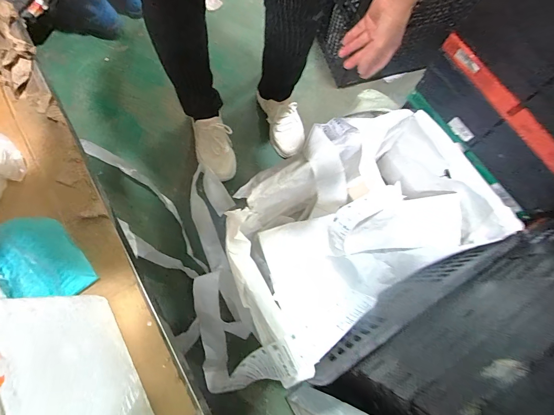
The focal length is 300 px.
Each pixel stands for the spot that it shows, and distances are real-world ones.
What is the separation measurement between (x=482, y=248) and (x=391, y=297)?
8.28 inches

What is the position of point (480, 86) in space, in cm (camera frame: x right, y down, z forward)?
(41.0, -24.5, 59.9)

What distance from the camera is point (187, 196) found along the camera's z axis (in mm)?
837

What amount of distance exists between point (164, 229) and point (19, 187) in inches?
12.27

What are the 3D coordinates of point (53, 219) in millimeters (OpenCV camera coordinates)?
(-403, 22, 535)

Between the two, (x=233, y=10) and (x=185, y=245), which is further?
(x=233, y=10)

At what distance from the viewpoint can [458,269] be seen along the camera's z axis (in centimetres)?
58.1

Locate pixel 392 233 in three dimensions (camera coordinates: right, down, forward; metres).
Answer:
(0.267, 0.061, 0.686)

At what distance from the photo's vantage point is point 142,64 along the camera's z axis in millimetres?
916

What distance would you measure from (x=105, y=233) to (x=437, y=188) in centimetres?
68.6

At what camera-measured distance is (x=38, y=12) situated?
86.3cm

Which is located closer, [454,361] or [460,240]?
[454,361]

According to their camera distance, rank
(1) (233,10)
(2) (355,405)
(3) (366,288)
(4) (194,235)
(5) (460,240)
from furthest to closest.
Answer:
(1) (233,10) → (4) (194,235) → (3) (366,288) → (5) (460,240) → (2) (355,405)

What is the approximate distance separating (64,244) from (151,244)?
0.263 meters

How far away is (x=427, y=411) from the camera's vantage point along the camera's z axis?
0.973 feet

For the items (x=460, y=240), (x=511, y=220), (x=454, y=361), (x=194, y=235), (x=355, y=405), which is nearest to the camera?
(x=454, y=361)

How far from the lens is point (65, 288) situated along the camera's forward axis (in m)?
0.493

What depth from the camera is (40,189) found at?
1.856 ft

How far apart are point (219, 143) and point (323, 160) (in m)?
0.339

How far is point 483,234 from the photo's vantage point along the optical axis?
61.4cm

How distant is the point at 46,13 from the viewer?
92.0cm

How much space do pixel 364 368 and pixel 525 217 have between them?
48.7 centimetres

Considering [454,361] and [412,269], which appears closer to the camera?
[454,361]
